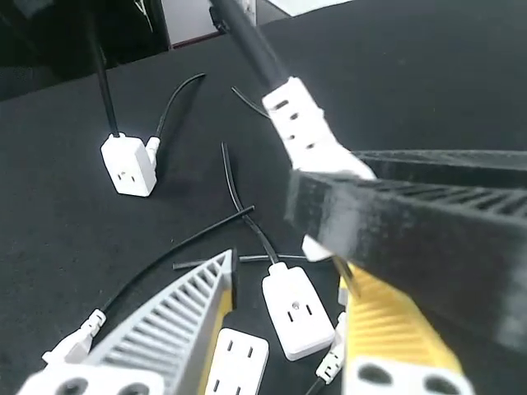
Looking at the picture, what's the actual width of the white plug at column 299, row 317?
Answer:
3.3 centimeters
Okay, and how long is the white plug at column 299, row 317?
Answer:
6.0 centimeters.
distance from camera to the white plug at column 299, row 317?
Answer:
Depth: 22.9 centimeters.
